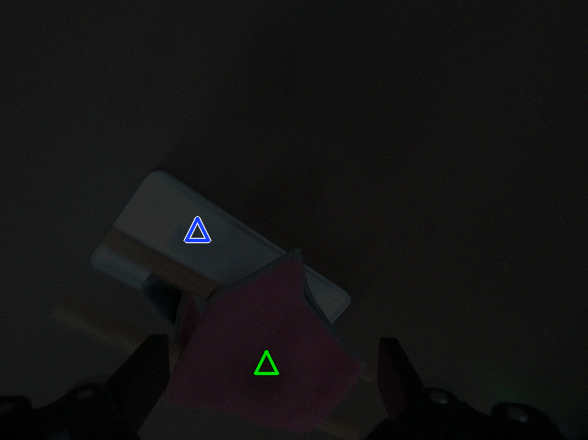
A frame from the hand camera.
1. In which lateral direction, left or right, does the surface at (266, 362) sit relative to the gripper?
left
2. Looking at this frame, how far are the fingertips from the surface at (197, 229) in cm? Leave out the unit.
18.9
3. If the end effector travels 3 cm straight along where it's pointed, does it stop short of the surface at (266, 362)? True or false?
true
